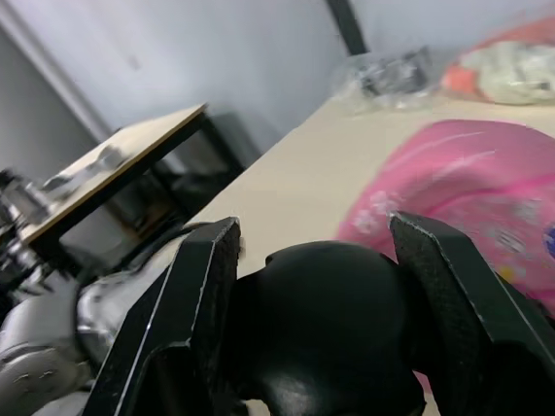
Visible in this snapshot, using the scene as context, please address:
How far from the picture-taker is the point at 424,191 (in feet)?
0.689

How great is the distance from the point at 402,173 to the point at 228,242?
0.151 m

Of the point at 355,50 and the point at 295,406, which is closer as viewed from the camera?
the point at 295,406

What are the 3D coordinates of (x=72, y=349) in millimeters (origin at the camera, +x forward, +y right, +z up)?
(245, -133, -91)

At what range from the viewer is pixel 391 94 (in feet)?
2.092

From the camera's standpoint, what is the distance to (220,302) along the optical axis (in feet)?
0.248

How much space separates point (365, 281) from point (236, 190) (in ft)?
2.194

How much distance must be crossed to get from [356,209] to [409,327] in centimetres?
16.5

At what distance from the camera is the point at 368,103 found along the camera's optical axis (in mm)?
685

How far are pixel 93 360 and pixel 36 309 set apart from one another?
60mm

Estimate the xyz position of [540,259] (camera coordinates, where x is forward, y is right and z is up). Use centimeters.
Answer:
(18.3, 12.8, -2.5)

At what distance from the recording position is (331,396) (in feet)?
0.205

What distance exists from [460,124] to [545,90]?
12.14 inches

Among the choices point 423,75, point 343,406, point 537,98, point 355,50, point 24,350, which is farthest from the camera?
point 355,50

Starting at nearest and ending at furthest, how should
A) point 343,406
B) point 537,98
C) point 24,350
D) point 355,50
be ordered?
point 343,406
point 24,350
point 537,98
point 355,50

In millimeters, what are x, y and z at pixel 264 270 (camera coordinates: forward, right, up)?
(88, -3, -14)

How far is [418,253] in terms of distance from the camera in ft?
0.268

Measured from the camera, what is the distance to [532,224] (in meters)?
0.184

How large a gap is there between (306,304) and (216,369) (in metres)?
0.021

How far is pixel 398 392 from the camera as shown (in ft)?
0.208

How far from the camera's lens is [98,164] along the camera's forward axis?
1.290 m

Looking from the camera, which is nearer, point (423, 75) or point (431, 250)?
point (431, 250)

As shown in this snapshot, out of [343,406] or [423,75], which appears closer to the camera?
[343,406]
